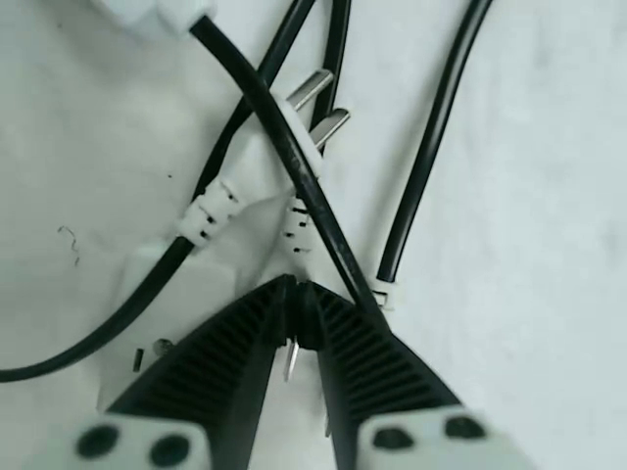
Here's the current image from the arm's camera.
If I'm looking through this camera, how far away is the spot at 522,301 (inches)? 5.3 inches
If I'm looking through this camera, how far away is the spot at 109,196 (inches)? 4.9 inches
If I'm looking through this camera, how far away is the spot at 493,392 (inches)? 5.5 inches
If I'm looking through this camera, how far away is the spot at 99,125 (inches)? 4.7 inches
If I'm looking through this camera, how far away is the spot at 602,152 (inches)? 5.0 inches
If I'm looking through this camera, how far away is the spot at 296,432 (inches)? 5.5 inches
